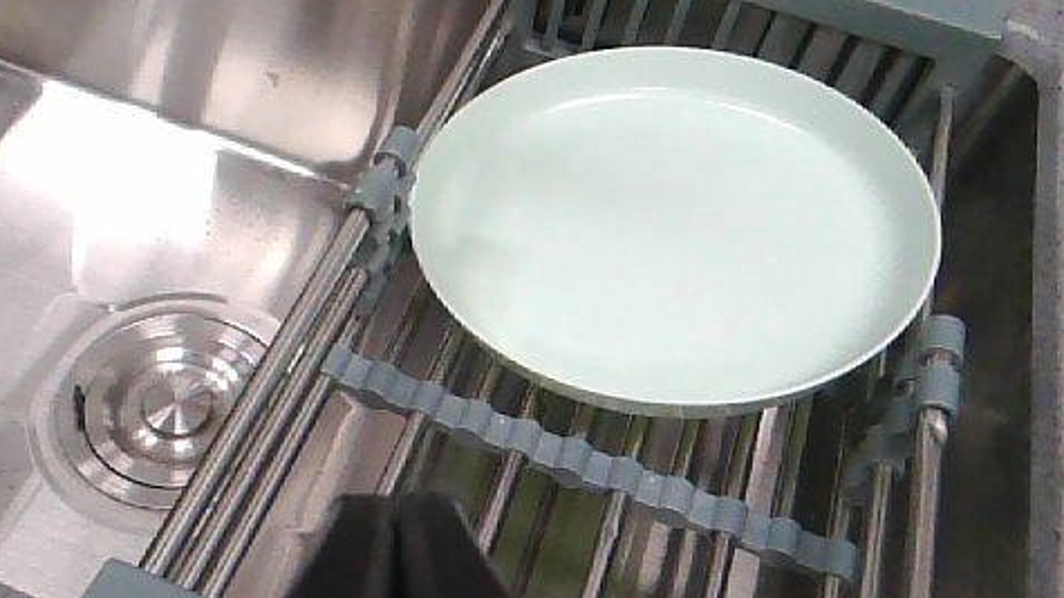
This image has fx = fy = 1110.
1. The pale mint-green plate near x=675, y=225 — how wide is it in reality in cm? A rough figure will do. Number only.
18
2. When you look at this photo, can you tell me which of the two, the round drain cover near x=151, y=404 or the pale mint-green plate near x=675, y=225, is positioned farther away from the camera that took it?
round drain cover
